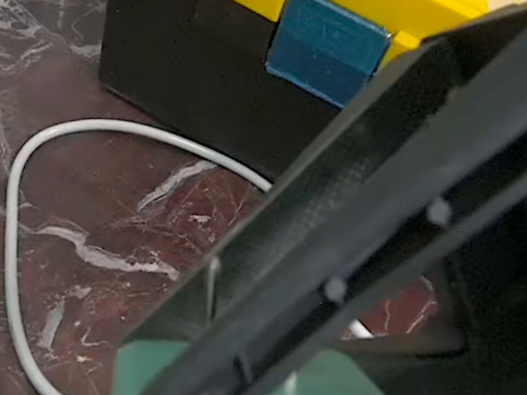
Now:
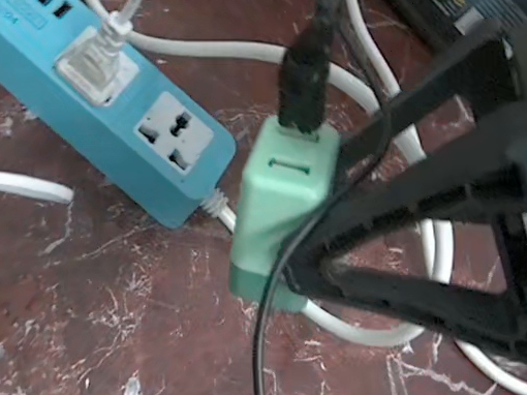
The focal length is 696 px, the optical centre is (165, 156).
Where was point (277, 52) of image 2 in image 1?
hidden
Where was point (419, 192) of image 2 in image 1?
moved
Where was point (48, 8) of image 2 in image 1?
out of view
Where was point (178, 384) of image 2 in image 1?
out of view
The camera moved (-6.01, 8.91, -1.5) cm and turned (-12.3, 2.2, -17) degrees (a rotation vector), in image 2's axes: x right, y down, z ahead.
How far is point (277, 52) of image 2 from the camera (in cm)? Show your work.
Match in image 1: hidden, so can't triangulate
Depth by eye ≈ 45.4 cm
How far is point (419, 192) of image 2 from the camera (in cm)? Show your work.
Match in image 1: it moved, so can't triangulate
Depth by eye ≈ 17.7 cm
